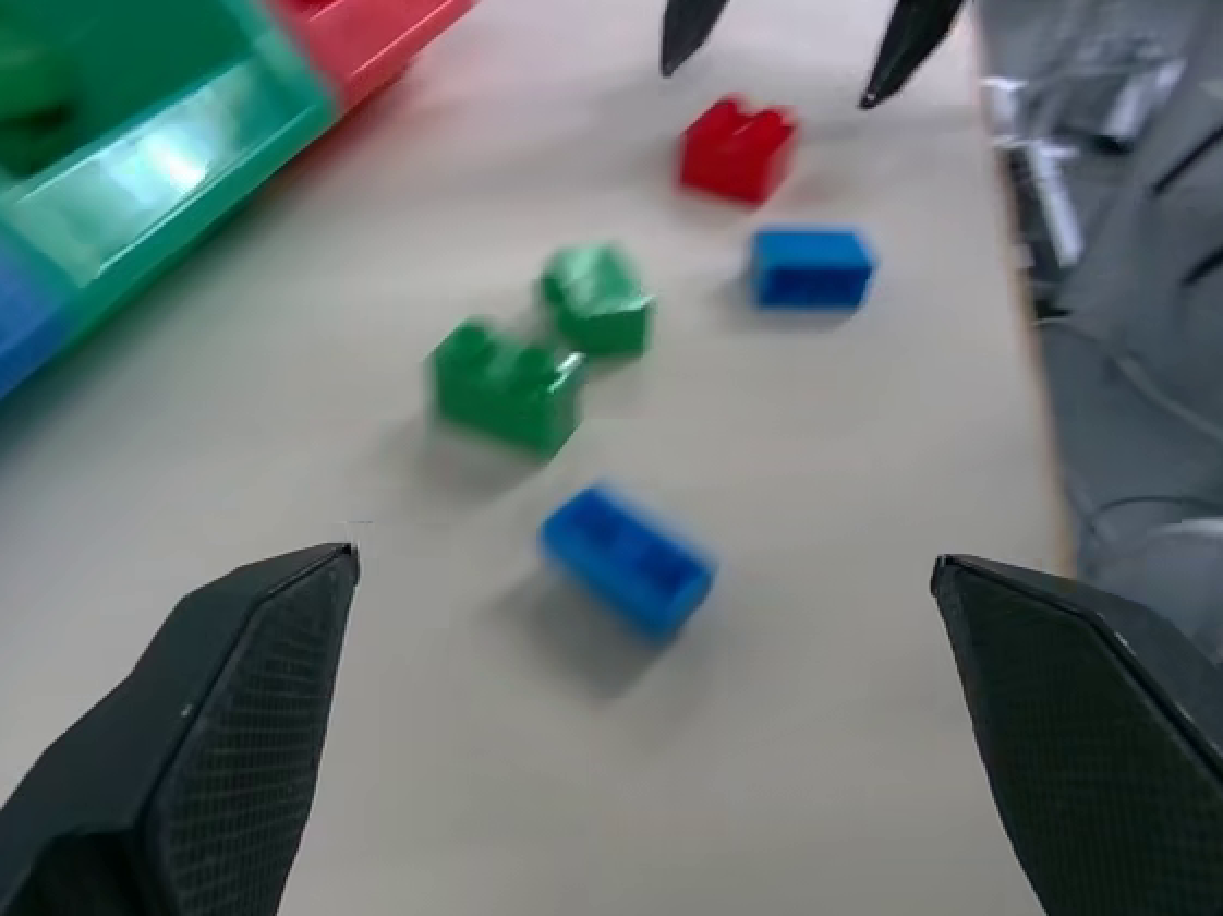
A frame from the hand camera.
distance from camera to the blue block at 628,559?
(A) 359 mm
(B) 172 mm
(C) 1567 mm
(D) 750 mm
B
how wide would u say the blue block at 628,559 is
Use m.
0.020 m
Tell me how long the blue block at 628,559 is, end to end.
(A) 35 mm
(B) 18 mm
A
